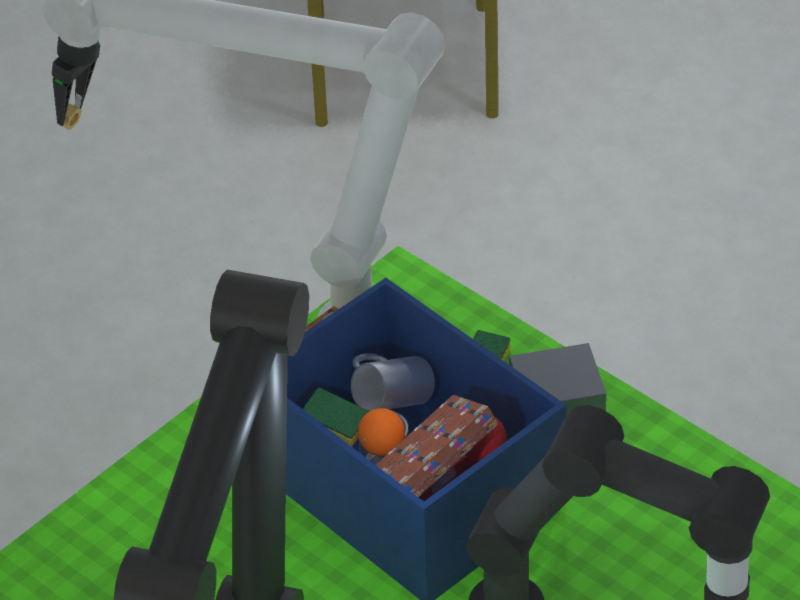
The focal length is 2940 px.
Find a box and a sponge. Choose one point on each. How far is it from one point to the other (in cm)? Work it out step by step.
Box: pixel (438, 443), depth ≈ 442.4 cm
Sponge: pixel (336, 414), depth ≈ 456.2 cm
Gap in the image plane ≈ 16.1 cm
Depth gap = 456.2 − 442.4 = 13.8 cm
Total distance = √(gap in the image plane² + depth gap²) = √(16.1² + 13.8²) = 21.2 cm
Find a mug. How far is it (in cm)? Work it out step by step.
Location: (391, 382)
Opposite edges: (351, 382), (434, 382)
Apparent size = 434 − 351 = 83 px
Real size ≈ 13.2 cm
Depth = focal length × real size ÷ apparent size = 2940 × 13.2 ÷ 83 = 467.6 cm
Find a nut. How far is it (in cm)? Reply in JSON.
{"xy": [72, 116], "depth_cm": 484.2}
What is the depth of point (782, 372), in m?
5.92
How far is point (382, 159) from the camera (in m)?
4.55
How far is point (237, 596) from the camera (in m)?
4.25
